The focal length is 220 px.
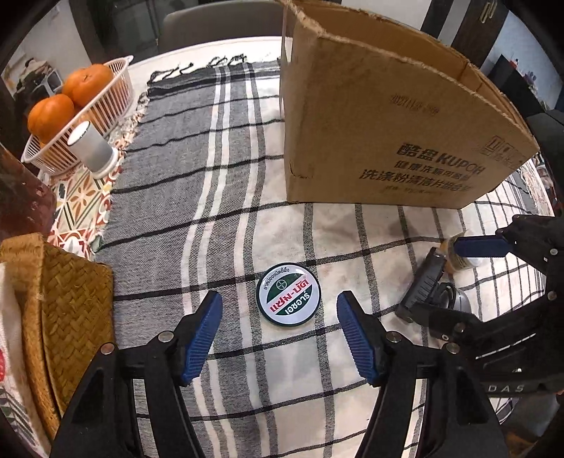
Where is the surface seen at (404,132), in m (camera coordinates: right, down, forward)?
(0.073, -0.063, 0.101)

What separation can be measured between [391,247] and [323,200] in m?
0.080

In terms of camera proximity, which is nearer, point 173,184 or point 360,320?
point 360,320

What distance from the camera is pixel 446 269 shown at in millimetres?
180

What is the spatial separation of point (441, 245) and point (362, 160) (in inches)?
5.78

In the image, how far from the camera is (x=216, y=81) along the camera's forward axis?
26.5 cm

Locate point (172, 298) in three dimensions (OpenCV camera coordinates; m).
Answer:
(-0.092, 0.050, 0.165)

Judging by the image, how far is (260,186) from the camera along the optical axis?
202mm

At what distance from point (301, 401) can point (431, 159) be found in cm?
21.4

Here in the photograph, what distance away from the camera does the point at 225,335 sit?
6.23 inches

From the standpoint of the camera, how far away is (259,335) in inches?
6.30

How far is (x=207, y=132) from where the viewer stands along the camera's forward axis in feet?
0.737

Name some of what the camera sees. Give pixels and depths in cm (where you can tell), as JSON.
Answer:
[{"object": "open cardboard box", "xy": [391, 130], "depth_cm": 10.1}, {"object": "round green-and-white tin", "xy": [288, 294], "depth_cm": 15.4}, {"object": "white cylinder", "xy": [92, 150]}]

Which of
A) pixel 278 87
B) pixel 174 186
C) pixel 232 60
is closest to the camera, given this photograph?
pixel 174 186

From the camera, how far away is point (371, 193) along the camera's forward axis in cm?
17.6

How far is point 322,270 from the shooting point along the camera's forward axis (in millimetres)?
179

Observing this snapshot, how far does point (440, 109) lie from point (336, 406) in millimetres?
226

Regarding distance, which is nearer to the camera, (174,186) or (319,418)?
(319,418)
